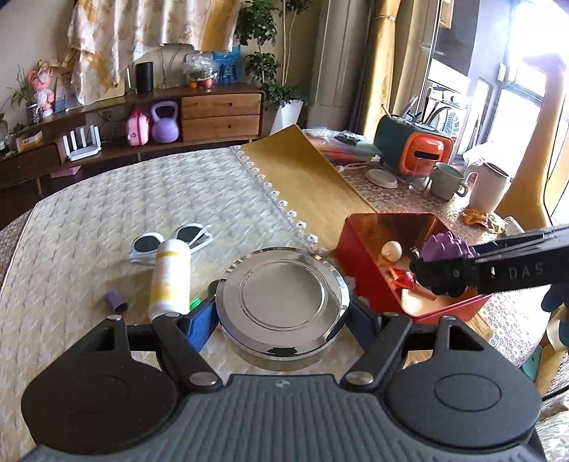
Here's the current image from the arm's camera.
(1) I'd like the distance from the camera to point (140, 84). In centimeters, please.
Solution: ~136.4 cm
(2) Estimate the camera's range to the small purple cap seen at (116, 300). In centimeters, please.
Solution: ~26.6 cm
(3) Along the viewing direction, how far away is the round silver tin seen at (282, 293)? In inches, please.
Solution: ~5.3 in
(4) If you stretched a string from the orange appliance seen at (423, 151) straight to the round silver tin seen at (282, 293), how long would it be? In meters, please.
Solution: ~0.641 m
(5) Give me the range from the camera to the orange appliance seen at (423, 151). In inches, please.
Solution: ~23.5 in
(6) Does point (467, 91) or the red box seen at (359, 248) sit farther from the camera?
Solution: Point (467, 91)
